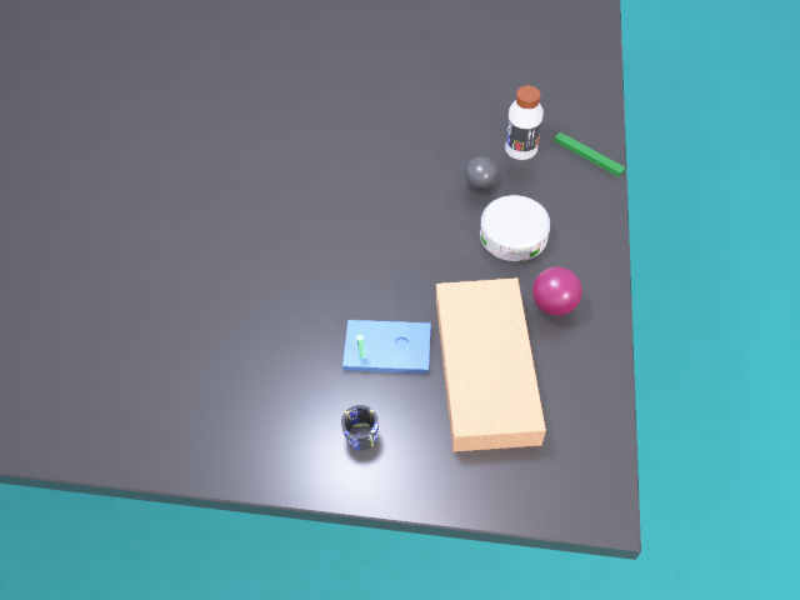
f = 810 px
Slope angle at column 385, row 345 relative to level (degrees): 0
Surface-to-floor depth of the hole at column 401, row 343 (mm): 4
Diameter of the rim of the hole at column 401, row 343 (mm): 17
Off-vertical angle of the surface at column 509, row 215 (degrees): 90
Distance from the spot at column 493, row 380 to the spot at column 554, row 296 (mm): 127
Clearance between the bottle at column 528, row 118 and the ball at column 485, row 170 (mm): 46
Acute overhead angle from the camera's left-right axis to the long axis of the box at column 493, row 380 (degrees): 86
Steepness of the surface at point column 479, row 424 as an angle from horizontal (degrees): 0
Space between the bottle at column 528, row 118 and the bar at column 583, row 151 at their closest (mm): 26
